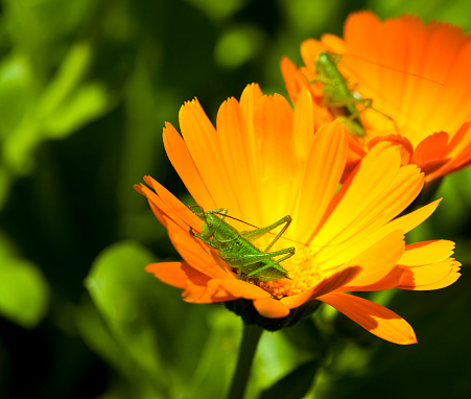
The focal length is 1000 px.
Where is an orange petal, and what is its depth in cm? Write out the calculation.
Location: (367, 204)
Opposite edges: (322, 261), (399, 153)
Size in the image = √((399 − 322)² + (261 − 153)²) = 133 px
Real size ≈ 2.4 cm
Distance = focal length × real size ÷ size in the image = 1000 × 2.4 ÷ 133 = 18.0 cm
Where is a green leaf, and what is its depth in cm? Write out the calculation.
Location: (130, 305)
Opposite edges: (111, 245), (157, 390)
Size in the image = √((157 − 111)² + (390 − 245)²) = 152 px
Real size ≈ 3.3 cm
Distance = focal length × real size ÷ size in the image = 1000 × 3.3 ÷ 152 = 21.7 cm
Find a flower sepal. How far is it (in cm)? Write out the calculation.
Location: (271, 323)
Opposite edges: (226, 307), (310, 314)
Size in the image = √((310 − 226)² + (314 − 307)²) = 84 px
Real size ≈ 1.4 cm
Distance = focal length × real size ÷ size in the image = 1000 × 1.4 ÷ 84 = 16.7 cm
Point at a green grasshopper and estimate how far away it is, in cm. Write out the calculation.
Location: (244, 247)
Opposite edges: (190, 208), (287, 272)
Size in the image = √((287 − 190)² + (272 − 208)²) = 116 px
Real size ≈ 2.1 cm
Distance = focal length × real size ÷ size in the image = 1000 × 2.1 ÷ 116 = 18.1 cm
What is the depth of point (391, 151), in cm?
17.5
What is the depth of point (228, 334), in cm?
22.1
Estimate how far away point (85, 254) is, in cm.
28.2
